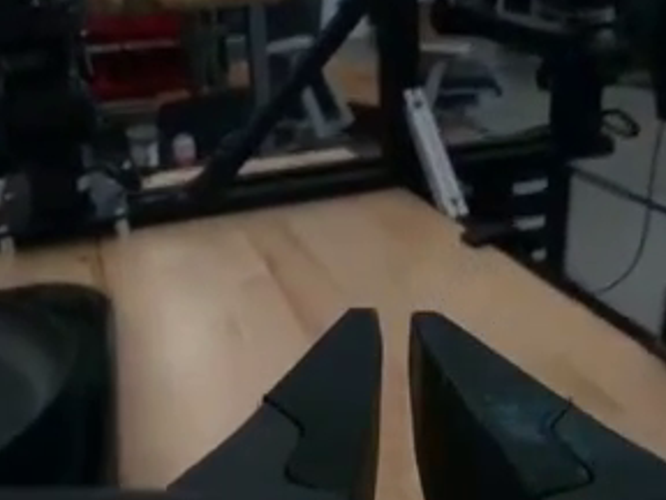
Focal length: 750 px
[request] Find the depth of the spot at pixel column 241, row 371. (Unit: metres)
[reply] 0.491 metres.
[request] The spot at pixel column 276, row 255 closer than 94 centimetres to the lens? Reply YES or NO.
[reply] YES.
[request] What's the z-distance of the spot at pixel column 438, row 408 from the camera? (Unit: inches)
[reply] 3.6 inches.
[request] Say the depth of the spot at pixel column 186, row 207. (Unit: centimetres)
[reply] 77.8 centimetres.
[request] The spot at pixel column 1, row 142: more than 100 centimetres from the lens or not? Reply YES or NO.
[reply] NO.
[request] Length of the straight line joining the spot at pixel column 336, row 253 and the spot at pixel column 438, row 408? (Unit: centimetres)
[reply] 58.0 centimetres.
